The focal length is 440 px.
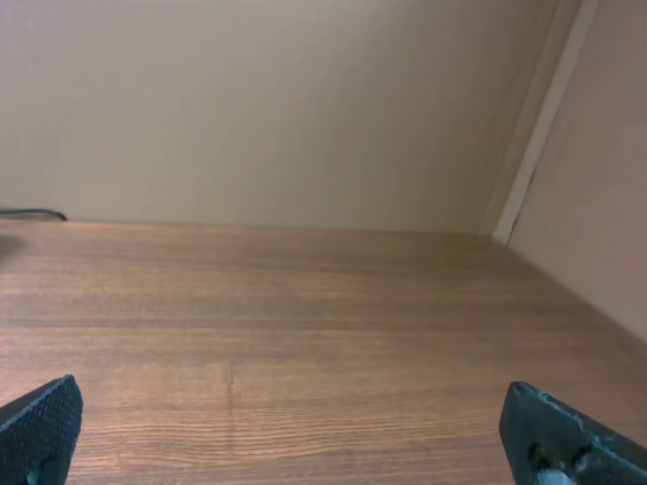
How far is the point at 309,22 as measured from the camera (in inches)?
21.24

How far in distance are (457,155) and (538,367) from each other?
0.35 m

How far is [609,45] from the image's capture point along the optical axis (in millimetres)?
609

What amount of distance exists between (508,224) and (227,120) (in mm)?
496

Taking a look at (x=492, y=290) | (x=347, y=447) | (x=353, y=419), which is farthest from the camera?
(x=492, y=290)

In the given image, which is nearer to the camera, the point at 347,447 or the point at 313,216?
the point at 347,447

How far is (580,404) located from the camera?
40.8 centimetres

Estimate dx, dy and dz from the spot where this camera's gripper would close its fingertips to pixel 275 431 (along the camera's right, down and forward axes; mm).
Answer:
(-28, 103, 221)

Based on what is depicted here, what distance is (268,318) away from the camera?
439 millimetres

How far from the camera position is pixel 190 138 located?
22.07 inches

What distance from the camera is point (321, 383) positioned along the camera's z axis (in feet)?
1.21

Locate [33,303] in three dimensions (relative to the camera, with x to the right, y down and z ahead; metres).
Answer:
(-0.275, 0.058, 0.392)

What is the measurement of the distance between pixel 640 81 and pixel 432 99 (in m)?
0.25

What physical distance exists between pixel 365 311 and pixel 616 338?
11.73 inches

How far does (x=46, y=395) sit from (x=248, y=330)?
13.43 inches

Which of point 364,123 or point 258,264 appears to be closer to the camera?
point 258,264

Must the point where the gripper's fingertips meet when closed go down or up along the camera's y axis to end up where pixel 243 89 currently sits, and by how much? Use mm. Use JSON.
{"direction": "up", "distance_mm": 231}

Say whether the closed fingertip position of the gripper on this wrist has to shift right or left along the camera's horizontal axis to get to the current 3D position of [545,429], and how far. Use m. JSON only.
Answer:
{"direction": "right", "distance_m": 0.047}

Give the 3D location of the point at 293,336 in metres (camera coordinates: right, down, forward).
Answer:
(-0.030, 0.090, 0.421)

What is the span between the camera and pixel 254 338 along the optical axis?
1.333 feet

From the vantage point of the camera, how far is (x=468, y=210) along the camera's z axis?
2.426 feet

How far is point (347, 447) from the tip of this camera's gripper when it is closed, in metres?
0.25

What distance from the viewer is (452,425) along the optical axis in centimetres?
35.5

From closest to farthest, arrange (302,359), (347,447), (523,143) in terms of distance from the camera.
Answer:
(347,447), (302,359), (523,143)

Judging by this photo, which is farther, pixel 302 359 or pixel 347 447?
pixel 302 359

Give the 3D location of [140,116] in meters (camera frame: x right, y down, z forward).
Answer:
(-0.229, -0.158, 0.531)

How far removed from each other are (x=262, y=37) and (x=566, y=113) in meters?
0.46
